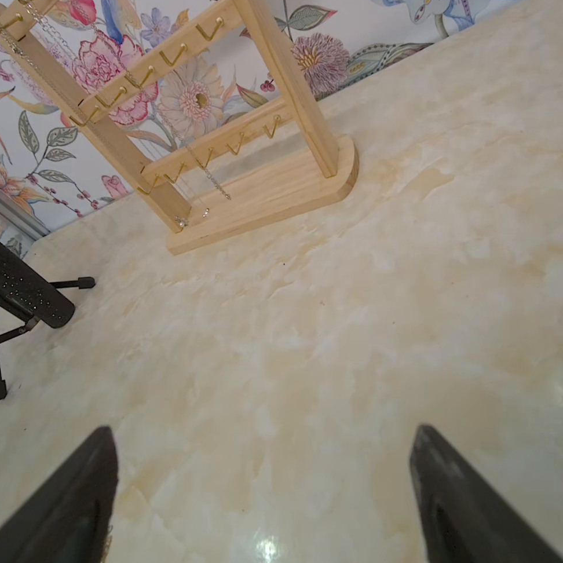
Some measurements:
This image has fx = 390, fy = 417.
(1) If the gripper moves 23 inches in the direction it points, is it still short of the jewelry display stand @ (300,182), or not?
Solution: no
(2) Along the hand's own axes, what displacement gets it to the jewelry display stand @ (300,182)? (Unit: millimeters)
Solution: 36 millimeters right, 49 millimeters down, 320 millimeters forward
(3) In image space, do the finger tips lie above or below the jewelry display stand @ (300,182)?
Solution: below
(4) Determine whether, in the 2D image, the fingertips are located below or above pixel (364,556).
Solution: above
